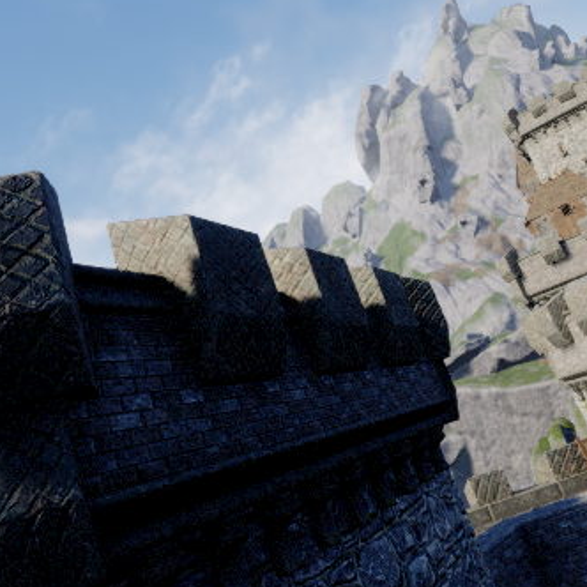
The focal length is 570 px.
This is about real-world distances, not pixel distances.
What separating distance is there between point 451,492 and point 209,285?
27.2 feet

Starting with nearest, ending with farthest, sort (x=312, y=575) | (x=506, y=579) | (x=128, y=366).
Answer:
(x=128, y=366) → (x=312, y=575) → (x=506, y=579)

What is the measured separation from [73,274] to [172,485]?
209 centimetres

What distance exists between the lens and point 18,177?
4.44m

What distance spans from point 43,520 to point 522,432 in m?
82.0

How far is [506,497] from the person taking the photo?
835 inches

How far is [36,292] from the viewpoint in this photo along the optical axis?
4.17m

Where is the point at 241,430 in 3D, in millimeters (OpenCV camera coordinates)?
(-582, 1491, 6155)

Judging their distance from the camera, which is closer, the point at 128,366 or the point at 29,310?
the point at 29,310

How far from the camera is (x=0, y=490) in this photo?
399cm

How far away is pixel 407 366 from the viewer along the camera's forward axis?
11288 millimetres

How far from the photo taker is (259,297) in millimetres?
6581

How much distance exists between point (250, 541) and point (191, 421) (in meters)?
1.72

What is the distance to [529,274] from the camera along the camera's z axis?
141ft

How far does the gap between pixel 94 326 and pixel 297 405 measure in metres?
3.15

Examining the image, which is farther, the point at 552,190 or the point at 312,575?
the point at 552,190

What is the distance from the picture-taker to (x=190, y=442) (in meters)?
5.43

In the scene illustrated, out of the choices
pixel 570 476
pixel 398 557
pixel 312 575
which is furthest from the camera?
pixel 570 476

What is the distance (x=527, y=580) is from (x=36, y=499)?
1595cm

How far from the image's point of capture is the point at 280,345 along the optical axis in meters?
6.80

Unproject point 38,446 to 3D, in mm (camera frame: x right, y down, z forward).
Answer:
(-1897, 1131, 4132)

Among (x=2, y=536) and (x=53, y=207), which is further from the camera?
(x=53, y=207)

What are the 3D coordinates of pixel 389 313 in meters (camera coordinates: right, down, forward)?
(1.70, 0.37, 10.21)
